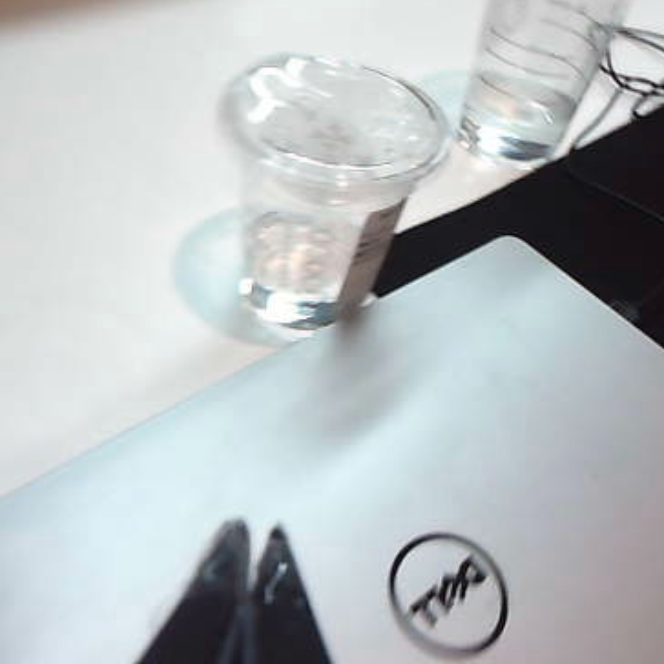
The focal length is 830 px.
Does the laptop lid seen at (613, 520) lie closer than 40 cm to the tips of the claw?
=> yes
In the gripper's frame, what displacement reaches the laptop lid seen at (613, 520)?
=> right: 11.0 cm, then down: 16.3 cm, then forward: 15.2 cm
